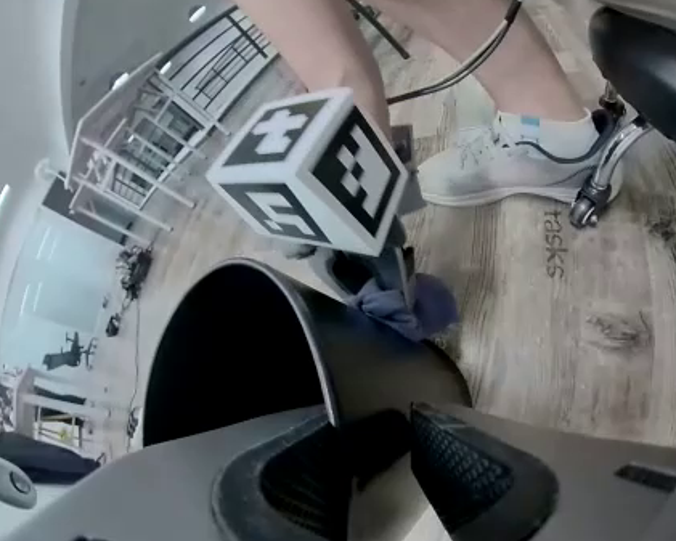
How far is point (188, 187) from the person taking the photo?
1776 mm

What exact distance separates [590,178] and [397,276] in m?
0.275

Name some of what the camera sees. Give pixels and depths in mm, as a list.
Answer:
- white shoe (508, 166): 253 mm
- trash bin (227, 358): 197 mm

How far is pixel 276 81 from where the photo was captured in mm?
1648

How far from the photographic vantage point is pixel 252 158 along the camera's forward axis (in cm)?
11.5

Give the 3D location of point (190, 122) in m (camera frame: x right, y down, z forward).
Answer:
(-1.782, -1.732, 2.497)

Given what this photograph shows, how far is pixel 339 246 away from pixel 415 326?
107mm

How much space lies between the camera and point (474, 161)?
0.942ft

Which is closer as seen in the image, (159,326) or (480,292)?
(480,292)

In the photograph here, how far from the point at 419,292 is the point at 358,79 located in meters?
0.192

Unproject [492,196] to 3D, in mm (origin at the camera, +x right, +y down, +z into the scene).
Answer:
(224, -114, 308)

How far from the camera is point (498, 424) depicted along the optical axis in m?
0.062

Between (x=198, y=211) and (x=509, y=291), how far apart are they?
146.3 cm

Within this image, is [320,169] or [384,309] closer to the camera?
[320,169]

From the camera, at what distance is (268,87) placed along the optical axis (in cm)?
169.0

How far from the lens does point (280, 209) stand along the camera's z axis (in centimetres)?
12.7

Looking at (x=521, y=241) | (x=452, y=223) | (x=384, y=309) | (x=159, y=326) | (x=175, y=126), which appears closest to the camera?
(x=384, y=309)

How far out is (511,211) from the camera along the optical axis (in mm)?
295
